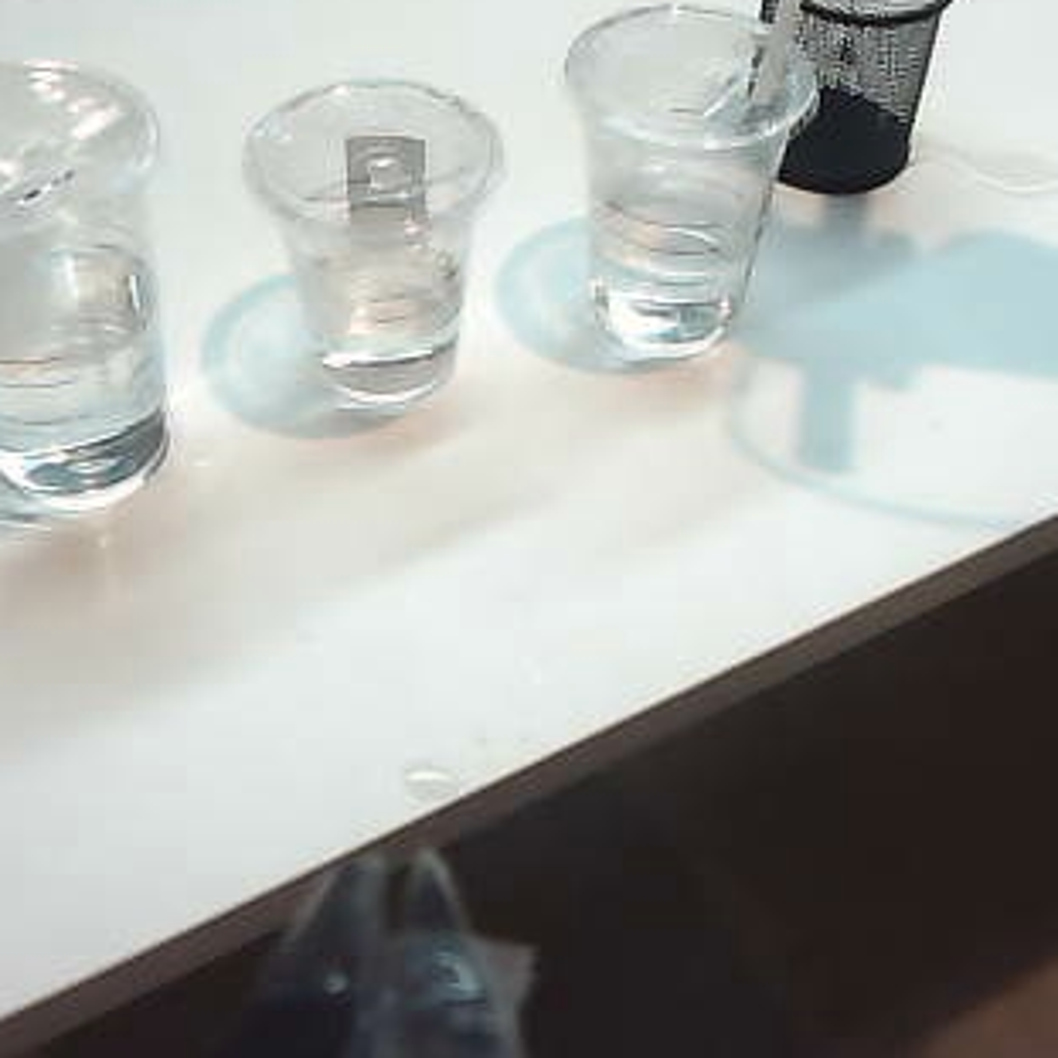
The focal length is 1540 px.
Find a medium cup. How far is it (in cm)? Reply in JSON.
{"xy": [372, 175], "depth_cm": 57.8}
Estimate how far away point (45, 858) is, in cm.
48.1
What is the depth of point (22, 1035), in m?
0.452
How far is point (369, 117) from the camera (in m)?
0.587
